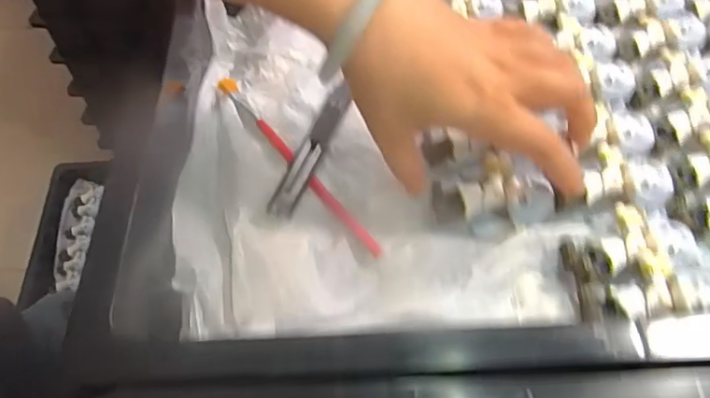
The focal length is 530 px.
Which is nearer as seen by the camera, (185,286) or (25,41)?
(185,286)

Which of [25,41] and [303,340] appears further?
[25,41]

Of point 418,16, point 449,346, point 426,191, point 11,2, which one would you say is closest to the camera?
point 449,346

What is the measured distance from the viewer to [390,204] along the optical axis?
1.006ft

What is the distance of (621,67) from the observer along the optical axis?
0.33 meters

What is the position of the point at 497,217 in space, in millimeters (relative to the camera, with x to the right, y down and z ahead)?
(79, 10, 299)

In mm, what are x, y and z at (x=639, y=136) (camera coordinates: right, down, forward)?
(162, -35, 307)

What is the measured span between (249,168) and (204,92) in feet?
0.28

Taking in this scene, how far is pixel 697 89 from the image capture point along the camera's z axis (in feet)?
1.10

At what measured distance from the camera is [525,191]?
28.4 cm

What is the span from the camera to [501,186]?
11.28 inches

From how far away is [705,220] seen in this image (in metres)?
0.30

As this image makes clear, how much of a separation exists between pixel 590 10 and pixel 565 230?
0.17 m

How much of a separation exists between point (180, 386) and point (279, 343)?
0.04 metres

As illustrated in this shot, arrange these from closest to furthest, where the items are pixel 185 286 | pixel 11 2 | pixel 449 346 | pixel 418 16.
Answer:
pixel 449 346, pixel 418 16, pixel 185 286, pixel 11 2

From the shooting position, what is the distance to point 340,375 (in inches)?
7.52

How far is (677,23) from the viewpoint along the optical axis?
362mm

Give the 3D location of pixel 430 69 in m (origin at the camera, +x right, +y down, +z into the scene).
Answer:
(0.033, -0.057, 0.238)

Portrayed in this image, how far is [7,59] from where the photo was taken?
1523 millimetres

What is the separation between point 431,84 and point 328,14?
0.07 meters

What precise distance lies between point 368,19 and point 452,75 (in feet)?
0.15

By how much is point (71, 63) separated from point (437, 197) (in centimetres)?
94.5

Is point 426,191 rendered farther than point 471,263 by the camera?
Yes
